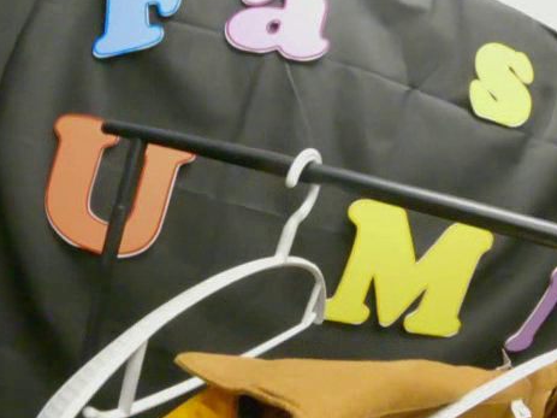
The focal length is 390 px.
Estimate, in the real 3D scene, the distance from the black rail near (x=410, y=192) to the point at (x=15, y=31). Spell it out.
seventy-six centimetres
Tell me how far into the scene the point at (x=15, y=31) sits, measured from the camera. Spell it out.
fifty-three centimetres
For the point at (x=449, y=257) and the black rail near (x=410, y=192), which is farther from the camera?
the point at (x=449, y=257)
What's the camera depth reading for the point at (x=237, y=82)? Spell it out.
sixty-four centimetres
